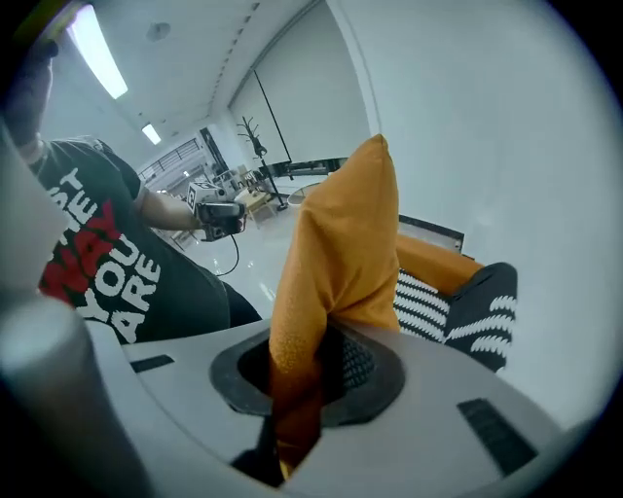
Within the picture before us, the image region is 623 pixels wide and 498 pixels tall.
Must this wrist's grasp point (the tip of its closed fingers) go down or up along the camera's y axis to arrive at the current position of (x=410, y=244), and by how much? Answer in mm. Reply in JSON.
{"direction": "up", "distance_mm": 60}

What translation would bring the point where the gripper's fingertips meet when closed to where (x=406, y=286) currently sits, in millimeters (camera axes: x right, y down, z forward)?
(458, 141, 519)

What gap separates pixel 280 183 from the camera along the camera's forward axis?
8.936 ft

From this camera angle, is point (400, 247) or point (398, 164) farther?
point (398, 164)

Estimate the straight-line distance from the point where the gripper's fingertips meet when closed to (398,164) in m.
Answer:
1.443

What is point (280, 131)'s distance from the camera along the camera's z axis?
1983 mm

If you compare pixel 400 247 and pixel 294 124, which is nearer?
pixel 400 247

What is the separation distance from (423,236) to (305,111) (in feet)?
6.456

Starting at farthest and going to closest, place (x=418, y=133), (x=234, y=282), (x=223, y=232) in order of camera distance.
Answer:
(x=234, y=282), (x=418, y=133), (x=223, y=232)

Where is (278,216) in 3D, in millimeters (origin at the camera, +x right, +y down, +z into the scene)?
(-574, -509, 2446)

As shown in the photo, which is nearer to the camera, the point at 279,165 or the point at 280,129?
the point at 280,129

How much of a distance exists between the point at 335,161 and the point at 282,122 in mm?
1025

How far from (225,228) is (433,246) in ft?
2.606

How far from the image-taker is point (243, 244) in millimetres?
2196

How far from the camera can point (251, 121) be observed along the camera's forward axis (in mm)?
2221

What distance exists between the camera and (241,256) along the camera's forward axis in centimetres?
200.0

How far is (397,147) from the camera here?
0.977 m

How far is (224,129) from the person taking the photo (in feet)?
9.134

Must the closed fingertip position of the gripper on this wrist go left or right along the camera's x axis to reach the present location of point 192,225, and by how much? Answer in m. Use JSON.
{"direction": "left", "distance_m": 0.362}

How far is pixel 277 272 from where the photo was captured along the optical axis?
1.559 m

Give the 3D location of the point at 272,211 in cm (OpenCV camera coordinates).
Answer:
(-68.6, -58.9, 241.0)

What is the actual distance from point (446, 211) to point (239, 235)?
282.6cm

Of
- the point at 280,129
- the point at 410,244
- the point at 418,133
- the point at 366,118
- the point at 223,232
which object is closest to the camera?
the point at 223,232

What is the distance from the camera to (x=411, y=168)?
101.3 centimetres

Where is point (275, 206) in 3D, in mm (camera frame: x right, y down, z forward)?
(-707, -765, 2745)

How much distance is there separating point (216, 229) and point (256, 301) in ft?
4.048

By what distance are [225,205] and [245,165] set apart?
3980 mm
